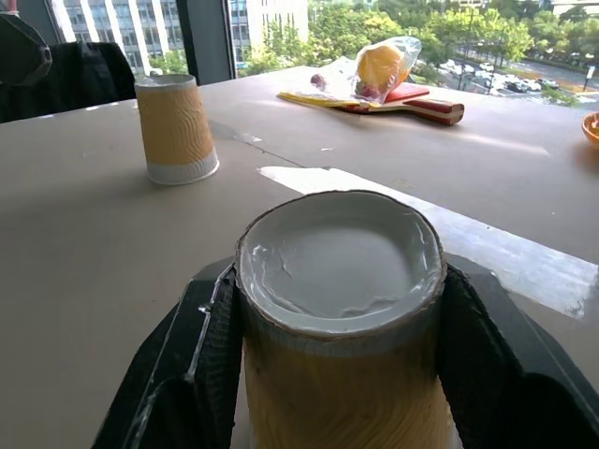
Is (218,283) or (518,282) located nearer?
(218,283)

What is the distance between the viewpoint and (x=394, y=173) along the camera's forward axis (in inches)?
13.58

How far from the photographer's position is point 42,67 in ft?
0.533

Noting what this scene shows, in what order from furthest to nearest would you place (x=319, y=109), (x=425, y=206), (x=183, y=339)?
(x=319, y=109), (x=425, y=206), (x=183, y=339)

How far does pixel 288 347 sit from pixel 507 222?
0.805 feet

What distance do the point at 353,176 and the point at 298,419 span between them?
0.922 ft

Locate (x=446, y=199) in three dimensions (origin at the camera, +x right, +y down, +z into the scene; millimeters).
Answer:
(121, -22, 296)

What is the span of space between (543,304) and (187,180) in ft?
0.942

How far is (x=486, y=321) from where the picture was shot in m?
0.066

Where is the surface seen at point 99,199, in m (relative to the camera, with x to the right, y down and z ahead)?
(-0.171, -0.024, 0.326)

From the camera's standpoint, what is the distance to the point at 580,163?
349mm

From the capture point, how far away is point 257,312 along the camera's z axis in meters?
0.078

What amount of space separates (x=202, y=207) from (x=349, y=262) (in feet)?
0.761

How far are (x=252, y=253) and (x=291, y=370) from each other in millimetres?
30

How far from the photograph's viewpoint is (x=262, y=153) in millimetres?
405

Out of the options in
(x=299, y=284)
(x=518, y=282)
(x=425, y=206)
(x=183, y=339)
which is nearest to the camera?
(x=183, y=339)

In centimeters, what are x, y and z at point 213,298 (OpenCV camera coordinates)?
(-1.6, 1.5, 7.5)

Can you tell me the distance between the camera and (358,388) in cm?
7.4

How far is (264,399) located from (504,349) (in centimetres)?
5.3

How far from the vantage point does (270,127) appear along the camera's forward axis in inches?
19.41

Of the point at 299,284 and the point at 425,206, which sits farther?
the point at 425,206

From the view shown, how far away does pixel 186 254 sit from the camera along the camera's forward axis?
0.245 metres
